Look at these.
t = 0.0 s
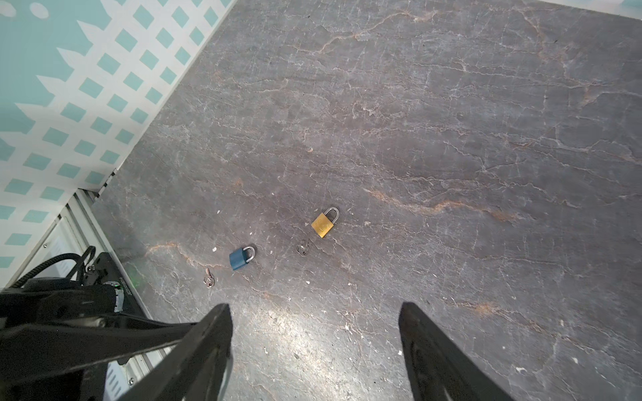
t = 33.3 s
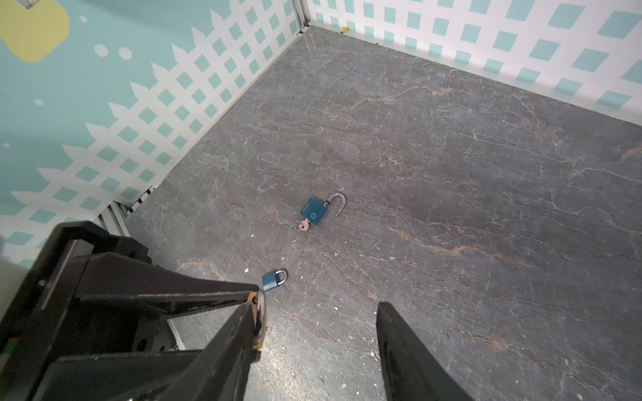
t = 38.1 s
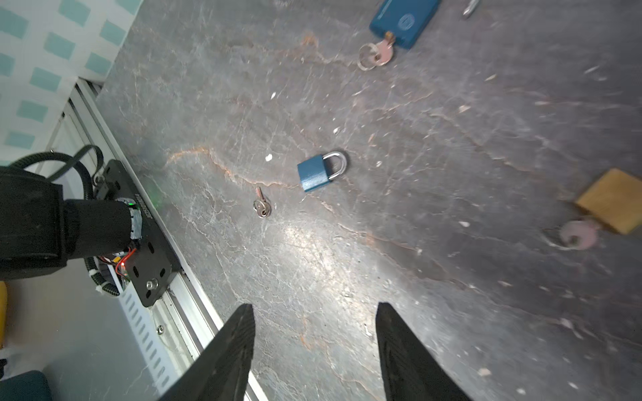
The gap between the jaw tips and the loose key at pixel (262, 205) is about 144 millimeters.
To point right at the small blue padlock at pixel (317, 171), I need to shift 4 millimeters to the right and 16 millimeters up.
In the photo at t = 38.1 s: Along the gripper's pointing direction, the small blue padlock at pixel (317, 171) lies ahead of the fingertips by 116 millimeters.
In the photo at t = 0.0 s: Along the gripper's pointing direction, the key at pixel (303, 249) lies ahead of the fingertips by 195 millimeters.
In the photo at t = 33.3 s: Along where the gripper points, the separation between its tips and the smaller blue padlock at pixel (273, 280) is 215 millimeters.
